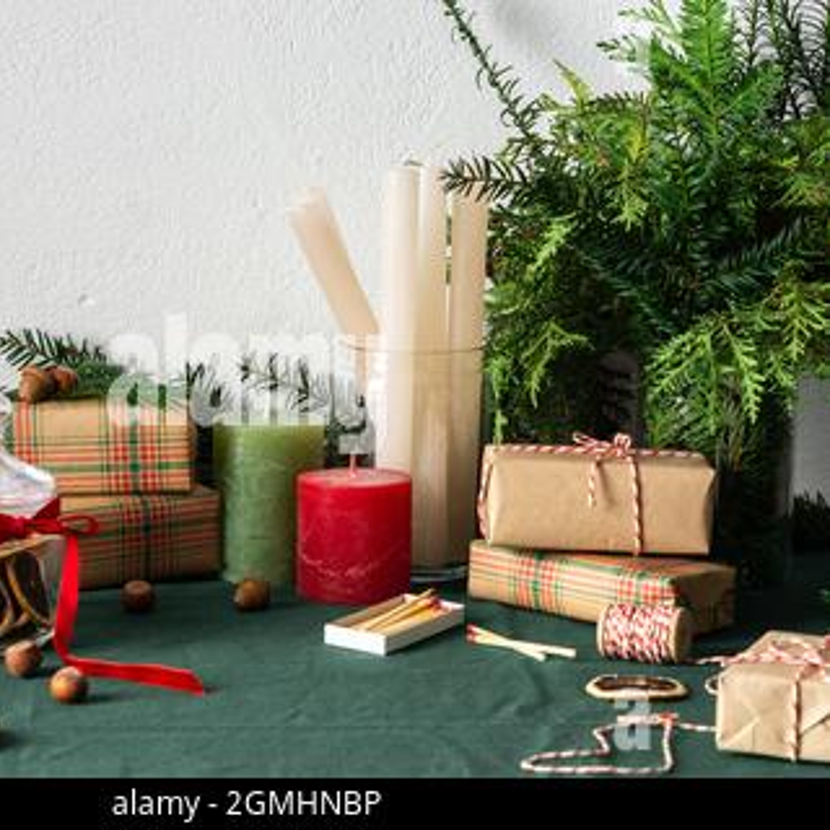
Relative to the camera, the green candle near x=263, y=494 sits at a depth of 1.5m.
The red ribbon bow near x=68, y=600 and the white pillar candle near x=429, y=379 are 0.3m apart.
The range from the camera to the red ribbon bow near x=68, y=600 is 1.3m.
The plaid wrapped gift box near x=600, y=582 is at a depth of 1.4m.
